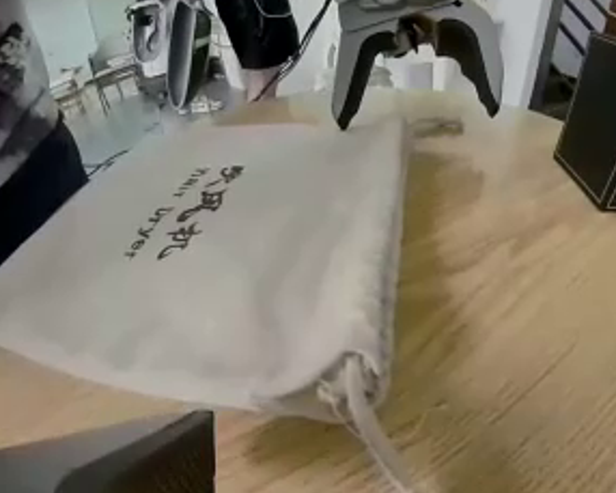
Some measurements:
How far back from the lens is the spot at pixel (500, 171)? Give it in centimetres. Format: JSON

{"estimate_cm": 23.2}

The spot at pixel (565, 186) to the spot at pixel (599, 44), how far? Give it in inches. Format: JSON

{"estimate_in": 4.5}

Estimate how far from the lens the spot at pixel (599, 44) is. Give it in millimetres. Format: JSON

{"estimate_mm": 153}

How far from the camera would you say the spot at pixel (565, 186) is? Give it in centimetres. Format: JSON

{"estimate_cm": 20.4}

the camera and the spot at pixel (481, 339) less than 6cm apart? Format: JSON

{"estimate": false}

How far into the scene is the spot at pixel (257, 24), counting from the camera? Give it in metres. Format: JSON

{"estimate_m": 1.005}

